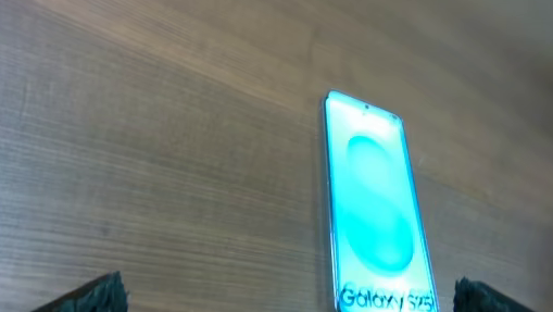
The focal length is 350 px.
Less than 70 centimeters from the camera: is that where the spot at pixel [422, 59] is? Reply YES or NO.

YES

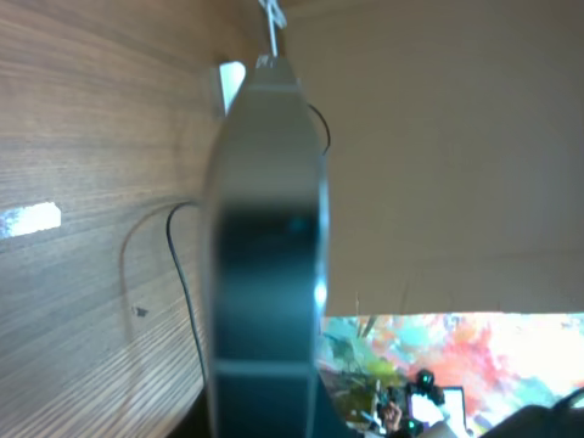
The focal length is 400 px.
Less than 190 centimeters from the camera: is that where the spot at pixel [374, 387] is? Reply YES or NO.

NO

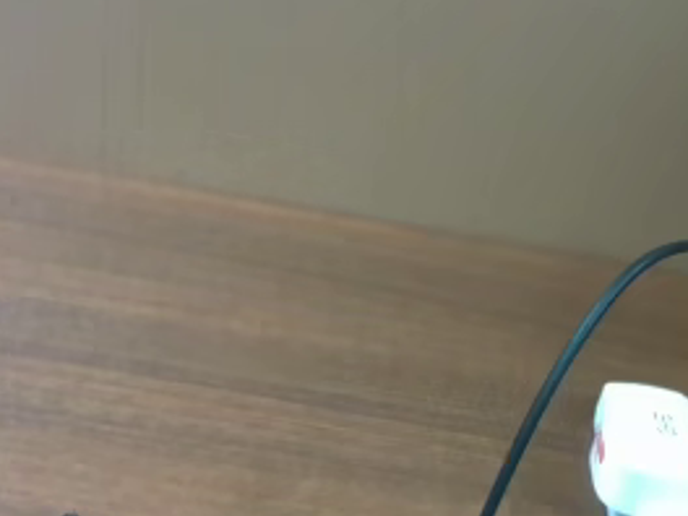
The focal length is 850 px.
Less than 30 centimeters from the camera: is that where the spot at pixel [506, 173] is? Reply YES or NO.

NO

